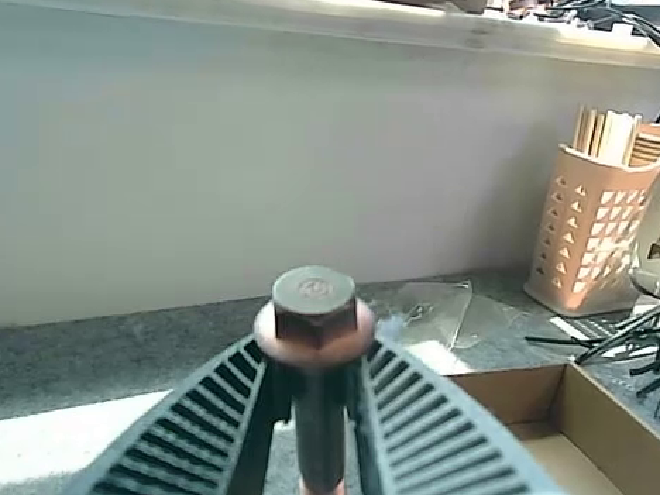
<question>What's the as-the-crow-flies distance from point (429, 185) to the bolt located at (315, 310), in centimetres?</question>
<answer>That's roughly 52.9 centimetres.</answer>
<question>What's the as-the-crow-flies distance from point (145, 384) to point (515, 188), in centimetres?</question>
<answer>That's roughly 44.1 centimetres.</answer>
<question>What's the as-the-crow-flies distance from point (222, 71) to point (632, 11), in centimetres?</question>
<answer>That's roughly 50.8 centimetres.</answer>
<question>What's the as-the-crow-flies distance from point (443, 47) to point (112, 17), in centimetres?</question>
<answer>That's roughly 28.9 centimetres.</answer>
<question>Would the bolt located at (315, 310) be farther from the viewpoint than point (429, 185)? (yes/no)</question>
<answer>No.</answer>
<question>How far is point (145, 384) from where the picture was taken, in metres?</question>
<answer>The camera is 0.452 metres from point (145, 384).</answer>
